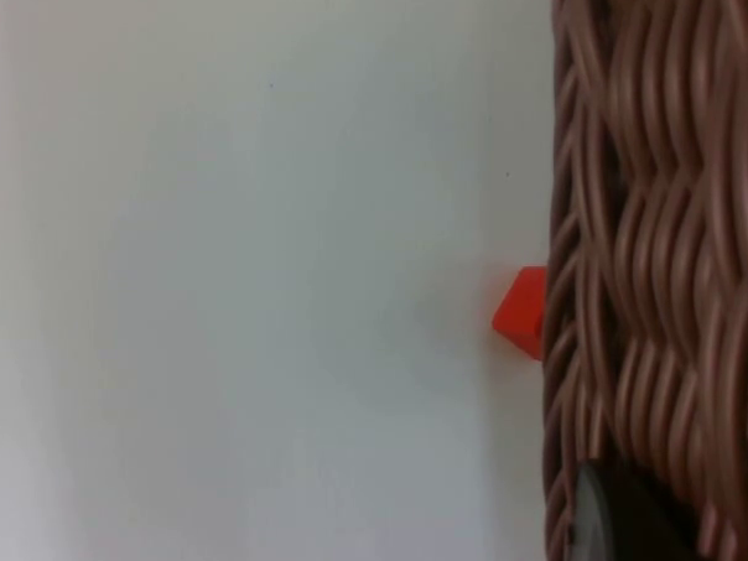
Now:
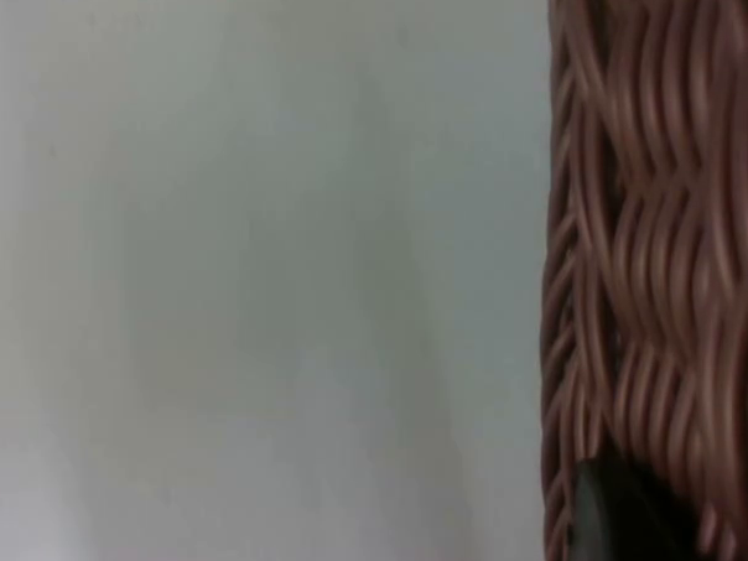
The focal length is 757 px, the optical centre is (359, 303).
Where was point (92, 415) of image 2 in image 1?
out of view
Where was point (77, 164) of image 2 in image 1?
out of view
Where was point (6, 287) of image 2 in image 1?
out of view
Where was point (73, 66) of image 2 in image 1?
out of view
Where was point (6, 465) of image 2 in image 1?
out of view
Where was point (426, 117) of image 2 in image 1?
out of view
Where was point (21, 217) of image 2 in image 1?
out of view
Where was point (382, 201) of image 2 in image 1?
out of view
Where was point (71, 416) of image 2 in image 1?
out of view
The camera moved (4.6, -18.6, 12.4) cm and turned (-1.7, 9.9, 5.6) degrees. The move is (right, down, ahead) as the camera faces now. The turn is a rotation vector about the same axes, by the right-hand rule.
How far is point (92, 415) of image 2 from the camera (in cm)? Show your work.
Same point in image 1: out of view, so can't triangulate
Depth ≈ 18.7 cm
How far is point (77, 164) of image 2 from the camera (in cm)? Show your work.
Same point in image 1: out of view, so can't triangulate
Depth ≈ 18.7 cm
